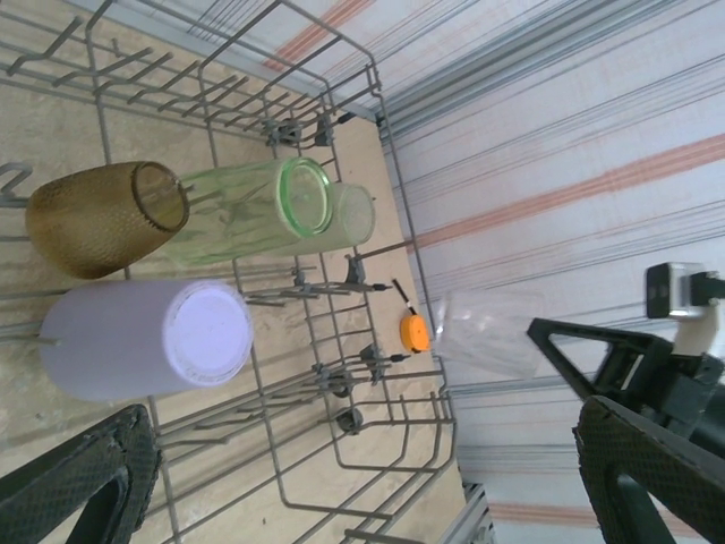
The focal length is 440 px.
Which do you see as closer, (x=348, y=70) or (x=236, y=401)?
(x=236, y=401)

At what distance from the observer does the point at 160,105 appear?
44.3 cm

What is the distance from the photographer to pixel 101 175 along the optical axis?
27.6 cm

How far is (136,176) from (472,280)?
2.132 feet

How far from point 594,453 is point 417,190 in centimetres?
80.9

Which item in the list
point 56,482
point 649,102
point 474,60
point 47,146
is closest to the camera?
point 56,482

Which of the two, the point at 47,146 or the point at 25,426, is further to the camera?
the point at 47,146

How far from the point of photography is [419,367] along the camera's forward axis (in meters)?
0.745

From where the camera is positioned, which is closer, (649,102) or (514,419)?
(649,102)

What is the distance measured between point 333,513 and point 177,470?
14.4 centimetres

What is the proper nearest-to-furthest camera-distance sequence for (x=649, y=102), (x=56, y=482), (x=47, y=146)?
(x=56, y=482) → (x=47, y=146) → (x=649, y=102)

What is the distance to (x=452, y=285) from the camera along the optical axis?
0.838 m

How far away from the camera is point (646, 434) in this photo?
0.236 feet

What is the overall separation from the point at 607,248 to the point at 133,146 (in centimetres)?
67.1

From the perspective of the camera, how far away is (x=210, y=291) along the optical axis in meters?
0.250

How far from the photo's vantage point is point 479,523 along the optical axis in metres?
0.779

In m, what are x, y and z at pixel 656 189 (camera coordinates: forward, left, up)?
(0.649, -0.443, 0.118)

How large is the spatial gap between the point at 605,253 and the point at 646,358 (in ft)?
1.499

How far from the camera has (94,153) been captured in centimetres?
39.1

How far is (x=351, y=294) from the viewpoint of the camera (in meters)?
0.644

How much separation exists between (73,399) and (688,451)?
1.256 feet

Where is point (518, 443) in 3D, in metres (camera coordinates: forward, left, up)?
(0.785, -0.287, -0.312)

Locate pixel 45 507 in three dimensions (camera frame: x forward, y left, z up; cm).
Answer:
(6.4, 4.6, -3.5)
